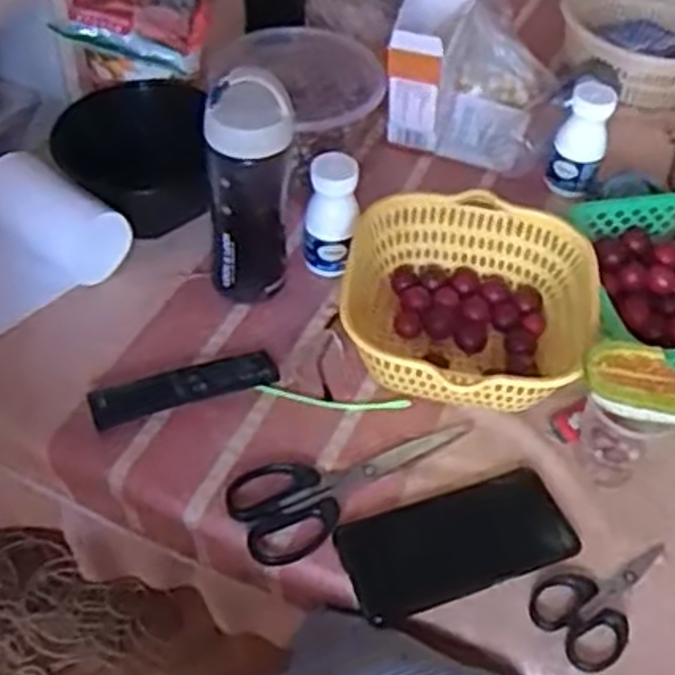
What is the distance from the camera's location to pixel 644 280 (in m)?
0.781

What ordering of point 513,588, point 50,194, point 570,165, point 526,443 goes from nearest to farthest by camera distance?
point 513,588, point 526,443, point 50,194, point 570,165

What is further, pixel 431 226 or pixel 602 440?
pixel 431 226

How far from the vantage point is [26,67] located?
1033 mm

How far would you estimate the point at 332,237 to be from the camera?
782mm

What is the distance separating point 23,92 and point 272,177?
520 millimetres

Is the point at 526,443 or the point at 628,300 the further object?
the point at 628,300

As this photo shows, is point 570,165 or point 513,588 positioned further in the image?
point 570,165

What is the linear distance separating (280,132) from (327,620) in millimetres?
352

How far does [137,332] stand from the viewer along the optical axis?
76.5 cm

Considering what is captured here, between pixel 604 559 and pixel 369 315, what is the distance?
263 millimetres

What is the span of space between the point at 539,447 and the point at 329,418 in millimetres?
162

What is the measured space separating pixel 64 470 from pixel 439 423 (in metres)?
0.292

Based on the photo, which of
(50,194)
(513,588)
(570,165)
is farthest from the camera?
(570,165)

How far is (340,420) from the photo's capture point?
716 millimetres

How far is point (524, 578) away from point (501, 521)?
0.045 meters

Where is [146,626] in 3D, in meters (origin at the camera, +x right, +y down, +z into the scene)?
(-0.217, 0.328, 1.039)

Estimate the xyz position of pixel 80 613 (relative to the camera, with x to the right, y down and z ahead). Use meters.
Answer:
(-0.288, 0.309, 1.021)

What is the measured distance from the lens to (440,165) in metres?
0.939

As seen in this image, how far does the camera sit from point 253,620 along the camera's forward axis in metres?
0.785

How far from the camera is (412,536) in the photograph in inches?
25.52

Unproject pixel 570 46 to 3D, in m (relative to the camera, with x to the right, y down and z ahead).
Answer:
(0.266, -0.331, 1.028)

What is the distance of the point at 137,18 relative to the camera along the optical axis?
0.789 meters
